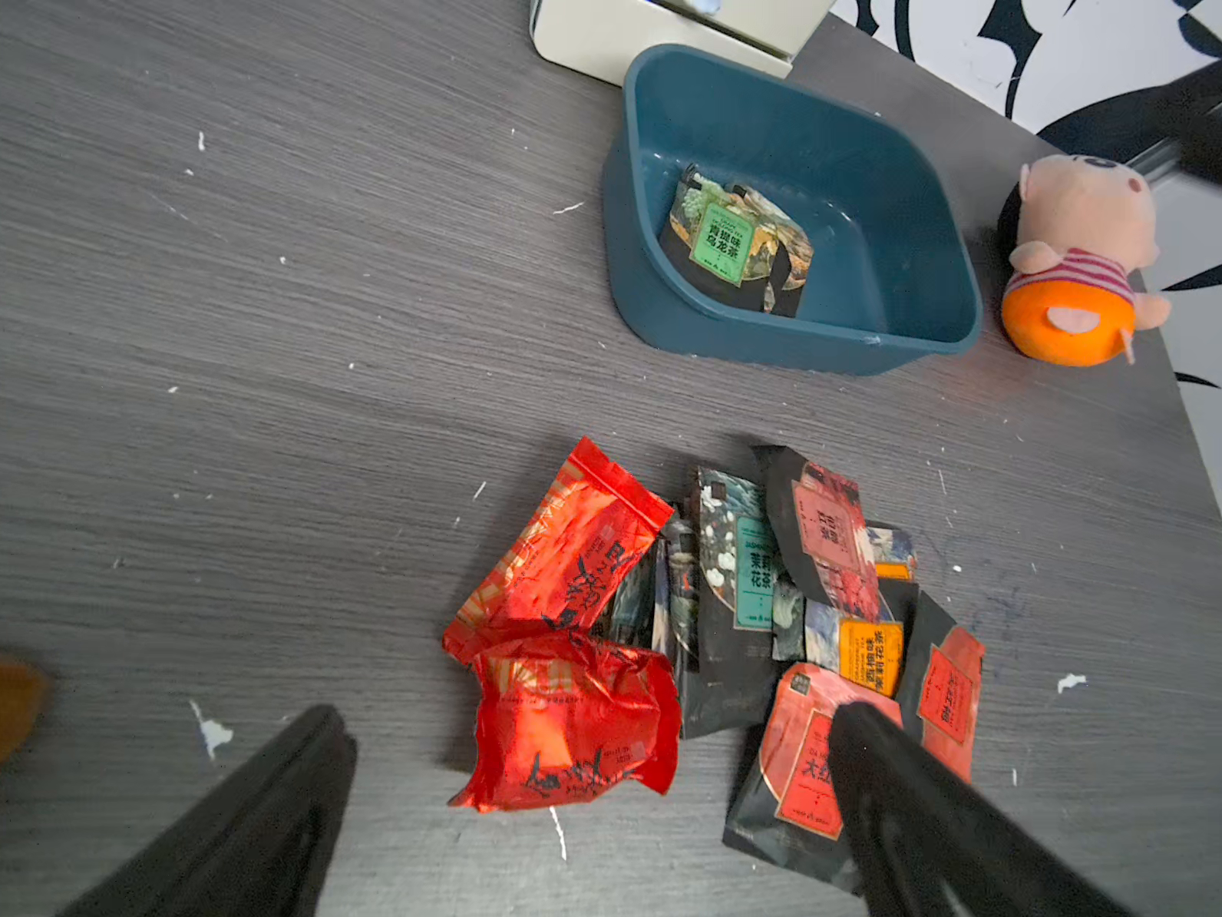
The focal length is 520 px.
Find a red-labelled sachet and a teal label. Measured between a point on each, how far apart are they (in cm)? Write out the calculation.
Red-labelled sachet: at (579, 705), depth: about 20.1 cm
Teal label: at (753, 539), depth: about 25.2 cm
Gap in the image plane: about 10.0 cm
Depth gap = 25.2 - 20.1 = 5.1 cm
Total distance = sqrt(gap in the image plane^2 + depth gap^2) = sqrt(10.0^2 + 5.1^2) = 11.2 cm
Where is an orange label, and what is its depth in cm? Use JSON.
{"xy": [870, 644], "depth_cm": 27.1}
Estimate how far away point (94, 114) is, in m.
0.231
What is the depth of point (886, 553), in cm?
30.4
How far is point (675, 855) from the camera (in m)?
0.230
